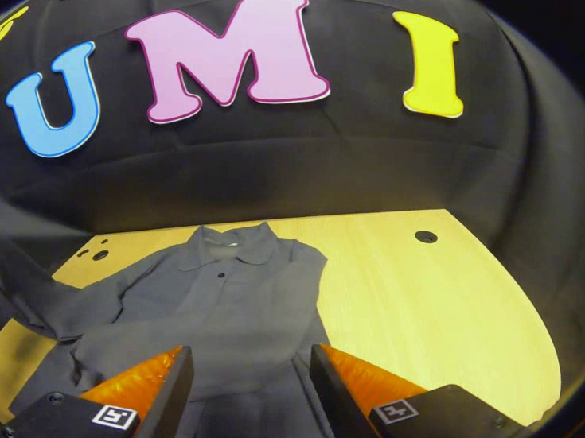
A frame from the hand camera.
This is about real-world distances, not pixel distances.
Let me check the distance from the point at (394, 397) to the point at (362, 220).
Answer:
544 mm
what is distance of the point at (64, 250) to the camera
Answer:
610 mm
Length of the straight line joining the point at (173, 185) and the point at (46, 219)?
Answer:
517 mm
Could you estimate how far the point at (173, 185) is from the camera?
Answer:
547 mm
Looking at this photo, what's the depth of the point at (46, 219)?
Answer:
550 mm
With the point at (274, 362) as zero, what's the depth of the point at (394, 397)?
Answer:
-188 mm
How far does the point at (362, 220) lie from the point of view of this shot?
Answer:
602 mm
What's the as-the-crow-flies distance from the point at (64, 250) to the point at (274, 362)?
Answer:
830 mm
